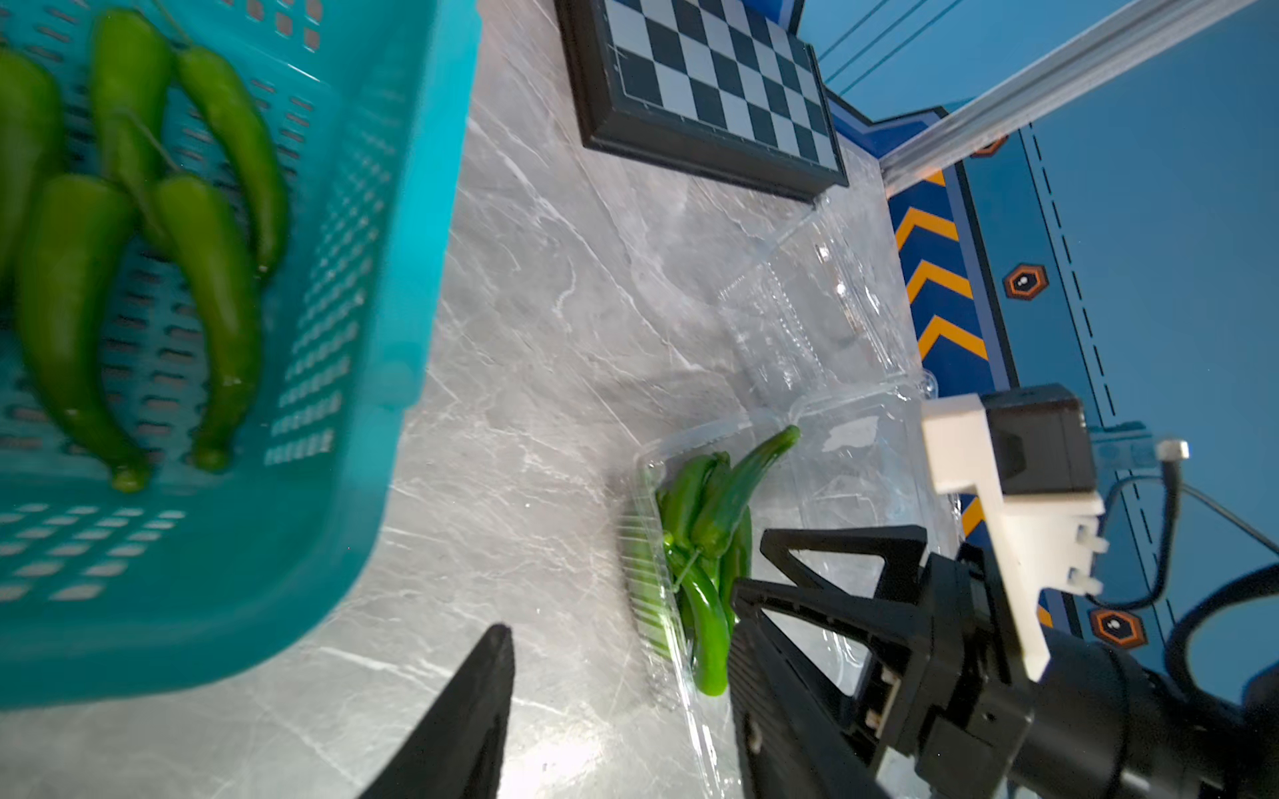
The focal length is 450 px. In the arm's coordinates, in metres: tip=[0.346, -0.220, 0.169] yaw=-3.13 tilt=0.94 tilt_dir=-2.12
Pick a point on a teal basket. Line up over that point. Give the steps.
Teal basket: pixel (387, 208)
Going straight down, the gripper lands at: (438, 584)
Offset right in the image: about -0.053 m
Offset up in the image: about 0.112 m
Image right, in the arm's axes = (cos(yaw), sin(yaw)) = (cos(-3.13), sin(-3.13)) = (-1.000, -0.012)
Image up, in the arm's axes = (-sin(yaw), cos(yaw)) = (0.012, -1.000)
Move = offset right * image right + offset up * image up = -0.053 * (-1.000, -0.012) + 0.112 * (0.012, -1.000) = (0.054, -0.111) m
New position = tip + move = (0.346, -0.220) + (0.054, -0.111) = (0.400, -0.331) m
Distance to move = sqrt(0.054^2 + (-0.111)^2) = 0.123 m
Lined up before moving (within 0.02 m)? 0.123 >= 0.02, so no
